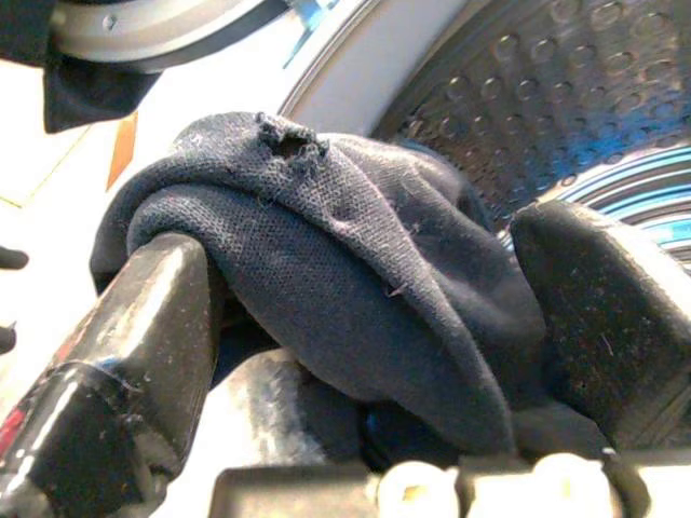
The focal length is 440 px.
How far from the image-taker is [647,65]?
33.8cm

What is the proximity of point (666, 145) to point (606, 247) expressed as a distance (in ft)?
1.693

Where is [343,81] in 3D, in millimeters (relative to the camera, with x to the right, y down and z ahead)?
(-1, -95, 241)

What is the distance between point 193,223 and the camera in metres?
0.079

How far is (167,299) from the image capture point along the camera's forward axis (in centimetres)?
6.5

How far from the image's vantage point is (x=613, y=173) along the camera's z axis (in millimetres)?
506

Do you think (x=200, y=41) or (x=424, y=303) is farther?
(x=200, y=41)

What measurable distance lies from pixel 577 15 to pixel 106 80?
1.049 ft

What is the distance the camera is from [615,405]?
71mm

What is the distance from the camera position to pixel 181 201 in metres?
0.080

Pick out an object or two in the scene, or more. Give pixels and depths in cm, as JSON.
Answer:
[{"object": "dark cloth", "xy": [356, 292], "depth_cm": 8.4}]

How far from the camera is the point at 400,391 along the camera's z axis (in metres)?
0.095

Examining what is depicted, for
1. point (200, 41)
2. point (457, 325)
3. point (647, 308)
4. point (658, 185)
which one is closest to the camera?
point (647, 308)

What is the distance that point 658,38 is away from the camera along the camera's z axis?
31.2cm

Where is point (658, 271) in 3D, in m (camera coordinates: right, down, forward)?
(0.045, 0.003, 0.062)

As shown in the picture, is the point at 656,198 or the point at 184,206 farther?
the point at 656,198

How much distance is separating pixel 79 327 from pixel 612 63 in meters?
0.396

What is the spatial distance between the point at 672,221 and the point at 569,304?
21.95 inches
